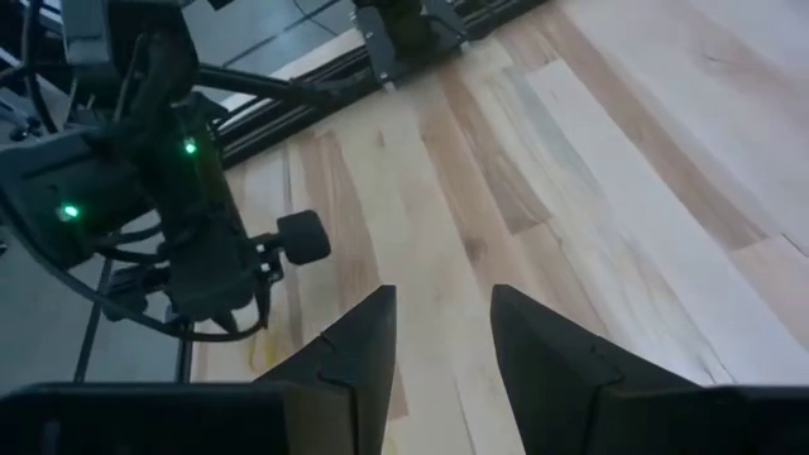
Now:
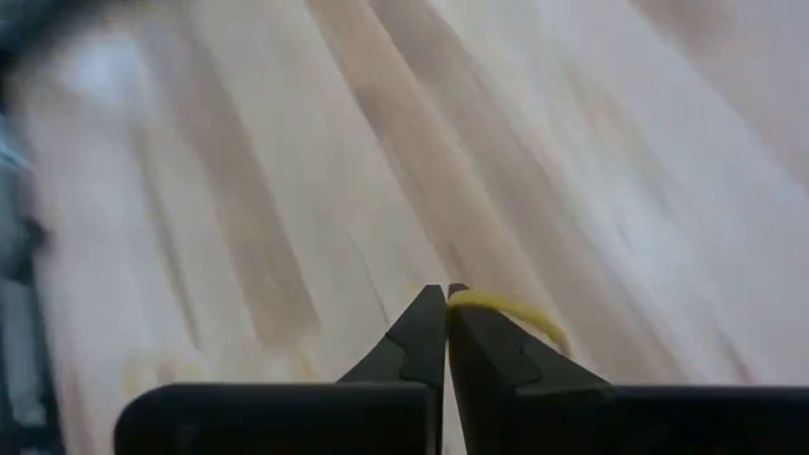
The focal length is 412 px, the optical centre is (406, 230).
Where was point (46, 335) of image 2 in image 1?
[190, 378]
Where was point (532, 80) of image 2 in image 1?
[600, 245]
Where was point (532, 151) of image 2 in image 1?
[596, 299]
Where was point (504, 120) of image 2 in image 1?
[576, 272]
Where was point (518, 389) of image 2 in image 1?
on the gripper
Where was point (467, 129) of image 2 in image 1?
[545, 274]
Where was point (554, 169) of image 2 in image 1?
[613, 317]
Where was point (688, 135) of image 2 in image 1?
[724, 308]
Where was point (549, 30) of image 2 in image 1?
[615, 210]
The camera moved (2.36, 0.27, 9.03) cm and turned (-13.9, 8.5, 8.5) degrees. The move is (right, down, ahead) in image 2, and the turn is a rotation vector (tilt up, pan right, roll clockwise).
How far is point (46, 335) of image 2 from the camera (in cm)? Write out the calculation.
Same point in image 1: (190, 378)
Lens distortion: small
Without the rotation = (190, 378) rotated by (13.9, -8.5, -8.5) degrees = (142, 315)
Shift in x = 142 - 46 = 96 px
Pixels from centre = 142 - 406 = -264 px
Depth = (focal length * move right - pixels from centre * move ahead) / shift = (412 * 2.36 - (-264) * 9.03) / 96 = (972.32 - (-2383.92)) / 96 = 3356.24 / 96 = 35.0 cm
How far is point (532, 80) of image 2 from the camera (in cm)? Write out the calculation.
Same point in image 1: (600, 245)
Lens distortion: small
Without the rotation = (600, 245) rotated by (13.9, -8.5, -8.5) degrees = (527, 122)
Shift in y = 122 - 80 = 42 px
Pixels from centre = 122 - 230 = -108 px
Depth = (focal length * move down - pixels from centre * move ahead) / shift = (412 * 0.27 - (-108) * 9.03) / 42 = (111.24 - (-975.24)) / 42 = 1086.48 / 42 = 25.9 cm
